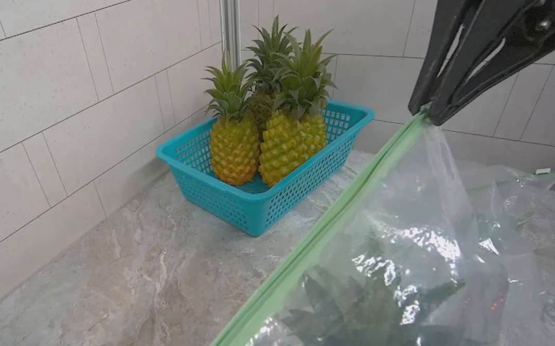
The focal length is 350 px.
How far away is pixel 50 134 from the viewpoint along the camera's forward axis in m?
0.50

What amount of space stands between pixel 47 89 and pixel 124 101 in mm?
152

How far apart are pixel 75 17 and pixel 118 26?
81 mm

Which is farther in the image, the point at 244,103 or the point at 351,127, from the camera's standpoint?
the point at 351,127

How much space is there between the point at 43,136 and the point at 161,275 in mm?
286

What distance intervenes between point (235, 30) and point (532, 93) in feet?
1.86

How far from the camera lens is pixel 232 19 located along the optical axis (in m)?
0.84

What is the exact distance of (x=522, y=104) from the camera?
72.2 centimetres

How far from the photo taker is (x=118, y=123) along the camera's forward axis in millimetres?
616

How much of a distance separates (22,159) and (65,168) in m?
0.08

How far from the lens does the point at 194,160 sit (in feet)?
2.25

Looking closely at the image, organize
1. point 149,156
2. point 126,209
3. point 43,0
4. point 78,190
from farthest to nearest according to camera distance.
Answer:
point 149,156
point 126,209
point 78,190
point 43,0

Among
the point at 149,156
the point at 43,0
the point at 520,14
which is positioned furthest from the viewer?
the point at 149,156

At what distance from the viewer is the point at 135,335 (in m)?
0.41

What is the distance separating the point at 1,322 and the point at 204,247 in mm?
324

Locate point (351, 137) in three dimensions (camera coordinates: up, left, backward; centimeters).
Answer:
(5.4, -11.6, -65.9)

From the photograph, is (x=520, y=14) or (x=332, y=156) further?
(x=332, y=156)

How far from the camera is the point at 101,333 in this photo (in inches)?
15.98

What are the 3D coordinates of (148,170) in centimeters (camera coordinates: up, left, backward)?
(0.6, 28.1, -70.9)

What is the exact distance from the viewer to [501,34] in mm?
238

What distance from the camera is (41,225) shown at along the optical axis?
1.685ft

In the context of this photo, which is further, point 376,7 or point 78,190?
point 376,7

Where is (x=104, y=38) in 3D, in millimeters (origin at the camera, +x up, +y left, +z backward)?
(217, 296, -557)
